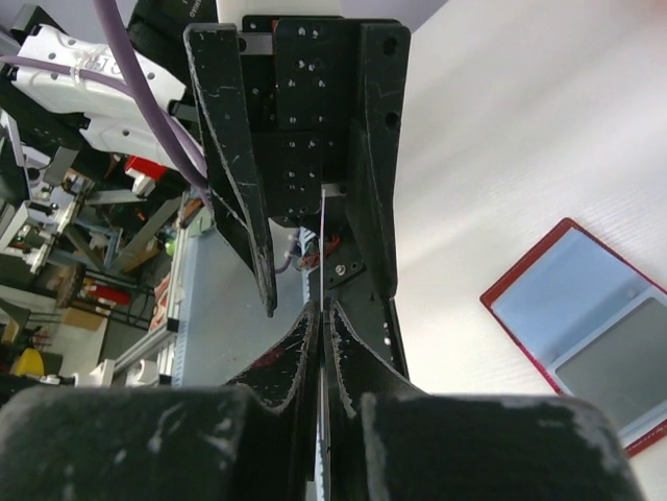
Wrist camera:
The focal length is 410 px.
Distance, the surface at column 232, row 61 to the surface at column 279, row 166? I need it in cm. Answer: Roughly 6.0 centimeters
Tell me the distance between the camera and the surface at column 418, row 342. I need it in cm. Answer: Roughly 41.7 centimeters
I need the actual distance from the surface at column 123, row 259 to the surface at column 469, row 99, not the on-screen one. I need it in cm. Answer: Roughly 356.8 centimeters
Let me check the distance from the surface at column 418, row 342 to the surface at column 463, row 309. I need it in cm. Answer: Roughly 5.9 centimeters
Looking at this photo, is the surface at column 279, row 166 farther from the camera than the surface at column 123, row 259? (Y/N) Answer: N
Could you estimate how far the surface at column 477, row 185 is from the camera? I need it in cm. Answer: Roughly 43.2 centimeters
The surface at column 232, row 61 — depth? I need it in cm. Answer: Roughly 16.1 centimeters
